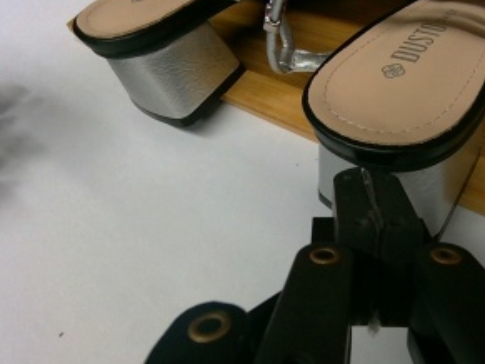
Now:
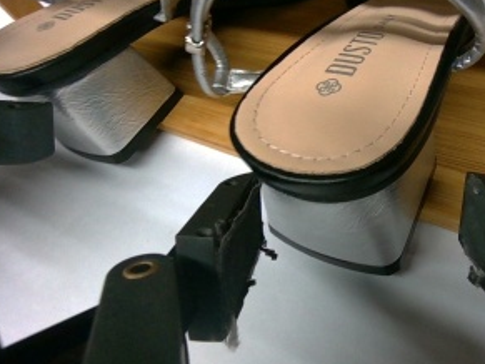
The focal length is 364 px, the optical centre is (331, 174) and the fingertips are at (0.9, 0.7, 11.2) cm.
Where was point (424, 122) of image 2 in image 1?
[478, 109]
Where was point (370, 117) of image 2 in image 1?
[430, 100]
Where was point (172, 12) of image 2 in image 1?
out of view
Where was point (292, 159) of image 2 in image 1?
[358, 130]
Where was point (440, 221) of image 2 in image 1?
[478, 207]
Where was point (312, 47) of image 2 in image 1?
[378, 34]
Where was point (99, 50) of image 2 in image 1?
[182, 23]
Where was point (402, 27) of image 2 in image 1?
[463, 22]
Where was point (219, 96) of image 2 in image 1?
[282, 72]
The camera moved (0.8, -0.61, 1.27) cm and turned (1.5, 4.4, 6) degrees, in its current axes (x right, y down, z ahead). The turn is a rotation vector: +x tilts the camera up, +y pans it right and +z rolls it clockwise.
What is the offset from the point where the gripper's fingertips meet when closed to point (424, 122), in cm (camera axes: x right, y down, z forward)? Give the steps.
Match in image 1: (478, 109)
Lens distortion: small
Without the rotation = (478, 109) rotated by (-1.5, -4.4, -6) degrees = (439, 107)
Shift in x = 439 - 424 = 15 px
Pixels from centre = 439 - 331 = 108 px
Depth = (focal length * move right - pixels from centre * move ahead) / shift = (364 * 0.8 - 108 * 1.27) / 15 = (291.2 - 137.16) / 15 = 154.04 / 15 = 10.3 cm
Right of the camera = (x - centre x) * depth / focal length = (424 - 331) * 10.3 / 364 = 2.6 cm
Down from the camera = (y - centre y) * depth / focal length = (122 - 174) * 10.3 / 364 = -1.5 cm
Offset = (right, down, depth) - fingertips = (2.6, -1.5, 10.3) - (0.9, 0.7, 11.2) = (1.7, -2.2, -0.9) cm
Between the fingers? no
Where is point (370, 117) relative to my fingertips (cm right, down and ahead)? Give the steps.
Match in image 1: (430, 100)
Lens distortion: small
Without the rotation = (430, 100) rotated by (-1.5, -4.4, -6) degrees = (393, 103)
Shift in x = 393 - 370 = 23 px
Pixels from centre = 393 - 331 = 62 px
Depth = (focal length * move right - pixels from centre * move ahead) / shift = (364 * 0.8 - 62 * 1.27) / 23 = (291.2 - 78.74) / 23 = 212.46 / 23 = 9.2 cm
Right of the camera = (x - centre x) * depth / focal length = (370 - 331) * 9.2 / 364 = 1.0 cm
Down from the camera = (y - centre y) * depth / focal length = (117 - 174) * 9.2 / 364 = -1.4 cm
Offset = (right, down, depth) - fingertips = (1.0, -1.4, 9.2) - (0.9, 0.7, 11.2) = (0.1, -2.1, -2.0) cm
Between the fingers? no
